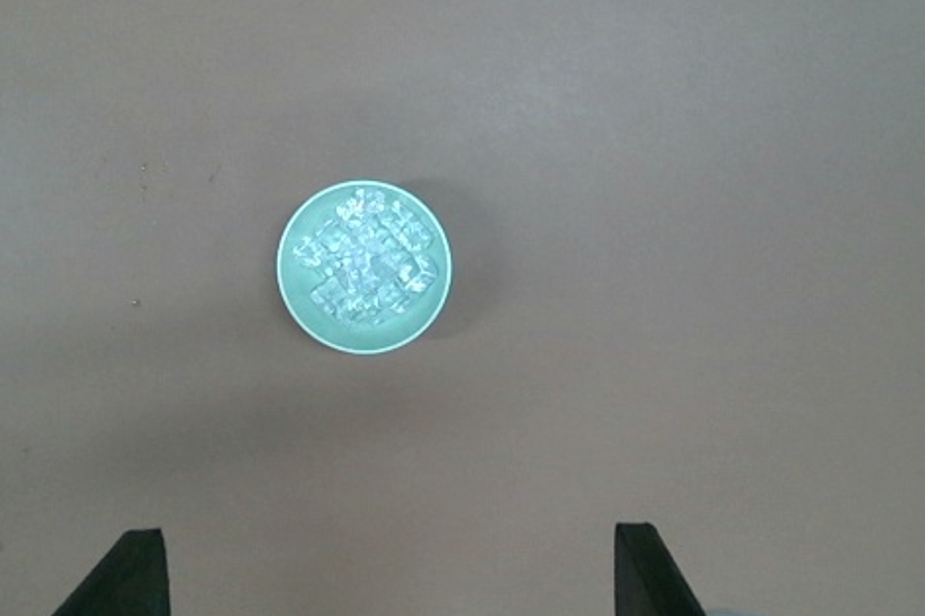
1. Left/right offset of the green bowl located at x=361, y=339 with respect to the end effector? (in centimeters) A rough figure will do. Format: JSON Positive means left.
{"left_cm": 5}
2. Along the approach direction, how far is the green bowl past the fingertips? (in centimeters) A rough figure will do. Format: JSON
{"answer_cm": 44}
